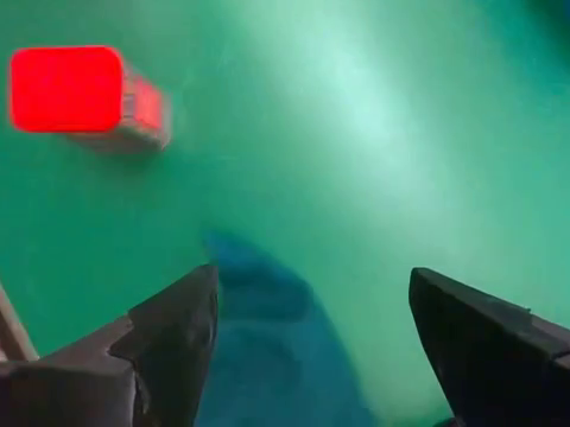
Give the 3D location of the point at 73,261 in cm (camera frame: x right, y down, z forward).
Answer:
(-16.6, 3.8, 29.8)

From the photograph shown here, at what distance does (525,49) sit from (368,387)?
27.4cm

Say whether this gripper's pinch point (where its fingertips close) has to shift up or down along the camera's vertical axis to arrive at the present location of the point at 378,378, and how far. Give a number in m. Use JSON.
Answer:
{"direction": "down", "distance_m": 0.105}

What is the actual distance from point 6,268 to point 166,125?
172mm

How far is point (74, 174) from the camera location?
0.297m

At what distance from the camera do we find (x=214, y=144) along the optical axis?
29.2cm

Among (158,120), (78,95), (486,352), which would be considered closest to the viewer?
(486,352)

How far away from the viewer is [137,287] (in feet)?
0.969

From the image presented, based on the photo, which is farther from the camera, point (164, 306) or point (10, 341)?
point (10, 341)

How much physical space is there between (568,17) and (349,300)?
257mm

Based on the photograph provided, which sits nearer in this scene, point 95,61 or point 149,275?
point 95,61

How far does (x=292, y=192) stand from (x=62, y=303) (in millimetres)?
201

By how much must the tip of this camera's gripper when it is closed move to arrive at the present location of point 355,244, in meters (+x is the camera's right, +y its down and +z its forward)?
(0.043, 0.004, 0.178)

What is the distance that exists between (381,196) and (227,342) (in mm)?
152

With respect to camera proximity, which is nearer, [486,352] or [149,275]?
[486,352]

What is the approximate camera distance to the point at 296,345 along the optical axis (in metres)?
0.260

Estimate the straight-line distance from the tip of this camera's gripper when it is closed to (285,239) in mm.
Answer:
181

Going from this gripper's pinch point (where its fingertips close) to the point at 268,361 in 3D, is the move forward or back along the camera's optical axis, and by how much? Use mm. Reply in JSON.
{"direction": "forward", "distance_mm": 150}

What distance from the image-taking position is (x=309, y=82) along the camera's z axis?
11.32 inches

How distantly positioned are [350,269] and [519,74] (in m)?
0.188

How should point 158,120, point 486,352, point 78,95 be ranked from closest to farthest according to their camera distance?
point 486,352 < point 78,95 < point 158,120

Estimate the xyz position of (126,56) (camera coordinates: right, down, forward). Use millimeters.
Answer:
(-122, -121, 294)

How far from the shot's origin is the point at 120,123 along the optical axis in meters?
0.218

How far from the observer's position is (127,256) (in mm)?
296

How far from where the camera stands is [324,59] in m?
0.286

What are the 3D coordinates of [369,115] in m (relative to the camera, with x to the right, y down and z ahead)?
(0.063, -0.072, 0.285)

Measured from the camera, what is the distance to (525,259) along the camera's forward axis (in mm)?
279
